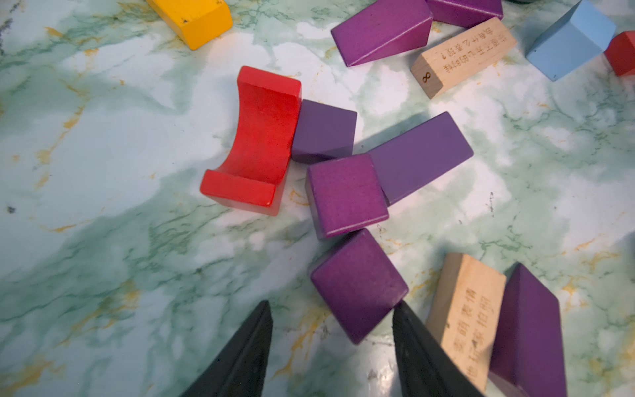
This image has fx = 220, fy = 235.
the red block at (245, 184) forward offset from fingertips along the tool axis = 1.8 cm.
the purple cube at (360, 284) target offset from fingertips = 1.3 cm to the right, 1.4 cm up, 0.2 cm forward.
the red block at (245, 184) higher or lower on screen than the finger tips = Higher.
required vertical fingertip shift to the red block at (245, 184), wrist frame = 4.8 cm up.
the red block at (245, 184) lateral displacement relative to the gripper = 3.3 cm to the left.
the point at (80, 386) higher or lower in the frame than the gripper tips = Lower.
